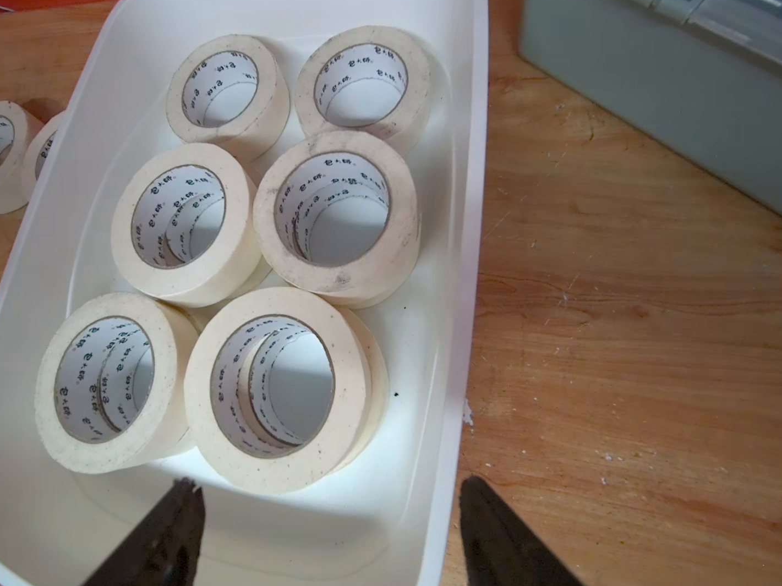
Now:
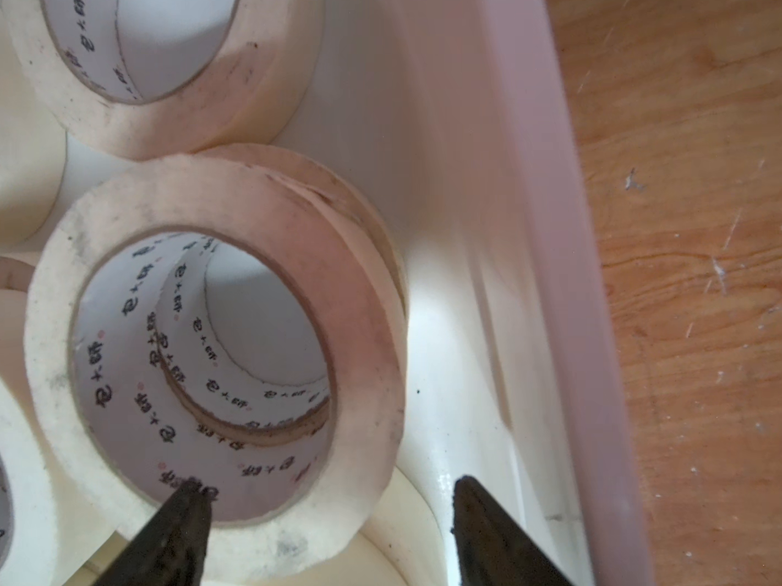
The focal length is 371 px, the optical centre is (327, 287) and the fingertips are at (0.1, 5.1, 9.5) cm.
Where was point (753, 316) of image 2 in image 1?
[577, 324]
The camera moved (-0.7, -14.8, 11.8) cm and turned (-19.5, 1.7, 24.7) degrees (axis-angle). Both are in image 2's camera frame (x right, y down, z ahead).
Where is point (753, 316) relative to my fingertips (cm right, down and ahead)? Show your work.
In image 1: (577, 324)
Lens distortion: small
Corrected for the turn = (577, 324) rotated by (19.5, -1.7, -24.7) degrees = (544, 87)
Shift in y = 87 - 316 = -229 px
Pixels from centre = 87 - 287 = -200 px
Depth = (focal length * move down - pixels from centre * move ahead) / shift = (371 * (-14.8) - (-200) * 11.8) / (-229) = (-5490.8 - (-2360)) / (-229) = -3130.8 / (-229) = 13.7 cm
Right of the camera = (x - centre x) * depth / focal length = (753 - 327) * 13.7 / 371 = 15.7 cm
Down from the camera = (y - centre y) * depth / focal length = (316 - 287) * 13.7 / 371 = 1.1 cm
Offset = (right, down, depth) - fingertips = (15.7, 1.1, 13.7) - (0.1, 5.1, 9.5) = (15.6, -4.0, 4.2) cm
Between the fingers? no
